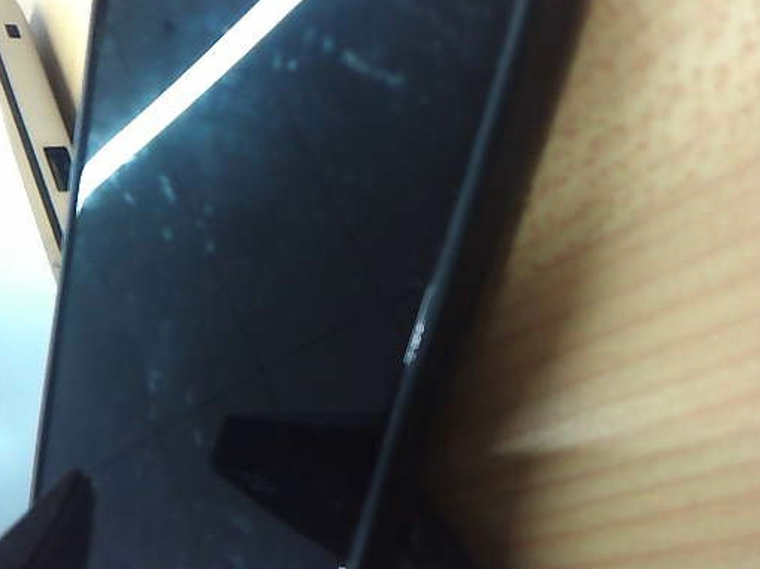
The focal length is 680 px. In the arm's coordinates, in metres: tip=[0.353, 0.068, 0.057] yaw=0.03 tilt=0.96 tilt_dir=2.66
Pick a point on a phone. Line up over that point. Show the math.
Phone: pixel (284, 236)
Where the gripper would land: (245, 498)
Offset right in the image ≈ 0.008 m
Offset up in the image ≈ 0.039 m
Image right, in the arm's axes = (cos(yaw), sin(yaw)) = (cos(0.03), sin(0.03)) = (1.000, 0.030)
Image up, in the arm's axes = (-sin(yaw), cos(yaw)) = (-0.030, 1.000)
Move = offset right × image right + offset up × image up = 0.008 × (1.000, 0.030) + 0.039 × (-0.030, 1.000) = (0.007, 0.039) m
Target = tip + move = (0.353, 0.068) + (0.007, 0.039) = (0.360, 0.107) m
Distance to move = √(0.007² + 0.039²) = 0.040 m
Already lined up (within 0.02 m)? 0.040 ≥ 0.02, so no
